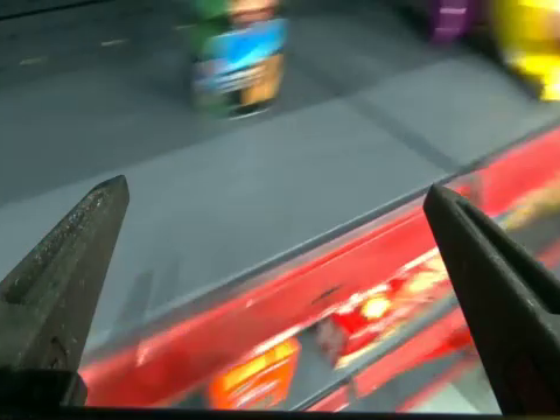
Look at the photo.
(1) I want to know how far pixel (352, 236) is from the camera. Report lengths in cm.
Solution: ~23.2 cm
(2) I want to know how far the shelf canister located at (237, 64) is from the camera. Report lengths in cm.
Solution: ~27.4 cm
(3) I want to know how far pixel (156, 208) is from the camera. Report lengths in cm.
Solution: ~23.4 cm
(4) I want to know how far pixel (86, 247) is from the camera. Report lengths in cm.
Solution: ~9.2 cm
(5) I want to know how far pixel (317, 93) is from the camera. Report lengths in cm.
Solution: ~33.4 cm
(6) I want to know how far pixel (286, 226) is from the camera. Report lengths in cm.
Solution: ~23.2 cm
